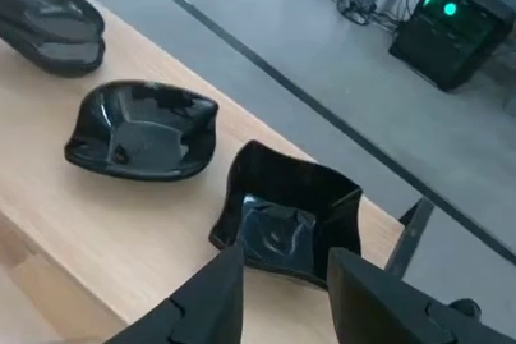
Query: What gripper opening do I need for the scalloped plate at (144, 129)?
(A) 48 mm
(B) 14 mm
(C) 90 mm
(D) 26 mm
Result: C
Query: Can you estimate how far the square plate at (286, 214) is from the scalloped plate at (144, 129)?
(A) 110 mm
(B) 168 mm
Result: A
